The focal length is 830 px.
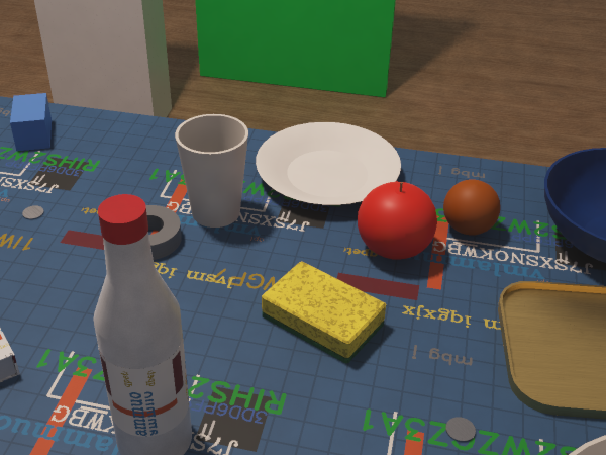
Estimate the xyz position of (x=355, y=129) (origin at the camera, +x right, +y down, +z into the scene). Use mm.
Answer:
(61, -115, 988)

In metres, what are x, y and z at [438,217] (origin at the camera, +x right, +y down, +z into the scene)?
(0.144, -0.010, 0.893)

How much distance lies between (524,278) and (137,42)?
1.517 metres

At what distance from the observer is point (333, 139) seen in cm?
98.7

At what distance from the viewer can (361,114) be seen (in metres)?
2.373

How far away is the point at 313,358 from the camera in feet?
2.409

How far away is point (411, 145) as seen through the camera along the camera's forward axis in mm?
2257

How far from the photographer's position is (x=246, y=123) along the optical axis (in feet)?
7.625

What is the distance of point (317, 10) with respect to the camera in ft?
7.603

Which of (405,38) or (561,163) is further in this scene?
(405,38)

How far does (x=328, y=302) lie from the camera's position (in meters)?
0.749

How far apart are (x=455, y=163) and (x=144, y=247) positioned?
0.529 metres

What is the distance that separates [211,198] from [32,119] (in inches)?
10.45

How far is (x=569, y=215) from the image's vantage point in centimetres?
88.4

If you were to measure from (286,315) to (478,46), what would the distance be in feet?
7.072

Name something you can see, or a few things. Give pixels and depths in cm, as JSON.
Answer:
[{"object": "block", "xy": [30, 121], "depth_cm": 95.3}, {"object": "ball", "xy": [472, 207], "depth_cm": 83.4}, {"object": "coin", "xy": [461, 429], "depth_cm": 67.7}]
